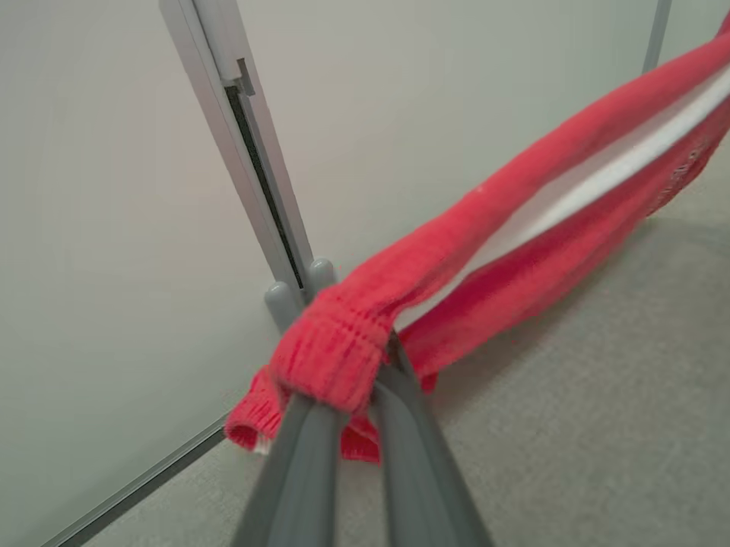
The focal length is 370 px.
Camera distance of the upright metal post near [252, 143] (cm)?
about 42 centimeters
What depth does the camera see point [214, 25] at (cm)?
about 35 centimeters
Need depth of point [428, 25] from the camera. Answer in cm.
about 50 centimeters
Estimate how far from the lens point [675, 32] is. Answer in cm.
about 93 centimeters
